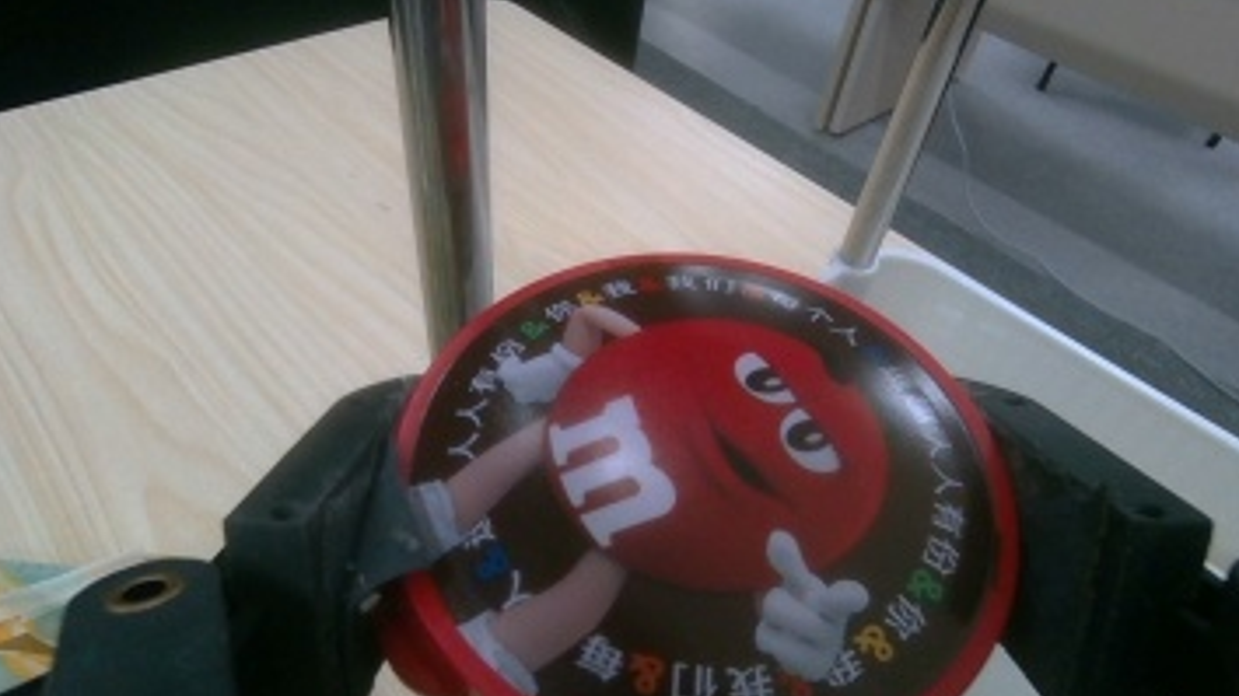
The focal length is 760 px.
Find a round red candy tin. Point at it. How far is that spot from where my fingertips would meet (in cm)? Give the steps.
Where the fingertips would meet: at (668, 418), depth ≈ 11.2 cm
Round red candy tin: at (705, 617), depth ≈ 6.9 cm
Ahead = object depth - fingertip depth = 6.9 - 11.2 = -4.3 cm
Right of the fingertips ≈ 0.0 cm
Down from the fingertips ≈ 1.6 cm
Total distance = √(ahead² + right² + down²) = √((-4.3)² + 0.0² + 1.6²) = 4.6 cm
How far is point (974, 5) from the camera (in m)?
0.20
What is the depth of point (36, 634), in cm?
21.5
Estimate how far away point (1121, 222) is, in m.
1.58
